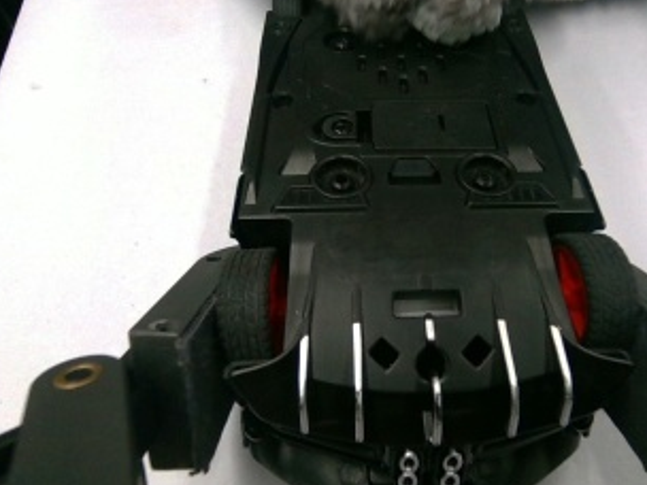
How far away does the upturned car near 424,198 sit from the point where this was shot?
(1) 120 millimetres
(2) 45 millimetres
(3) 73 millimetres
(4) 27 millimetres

3

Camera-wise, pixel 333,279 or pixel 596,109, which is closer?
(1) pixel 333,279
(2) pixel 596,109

1

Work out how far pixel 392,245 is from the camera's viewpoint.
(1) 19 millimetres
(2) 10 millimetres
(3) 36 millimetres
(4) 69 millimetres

4

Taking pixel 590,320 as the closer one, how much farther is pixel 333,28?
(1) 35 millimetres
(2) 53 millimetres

1

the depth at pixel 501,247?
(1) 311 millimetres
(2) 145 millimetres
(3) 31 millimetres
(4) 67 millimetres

4

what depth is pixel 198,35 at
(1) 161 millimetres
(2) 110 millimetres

1

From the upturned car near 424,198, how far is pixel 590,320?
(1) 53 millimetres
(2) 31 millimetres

2

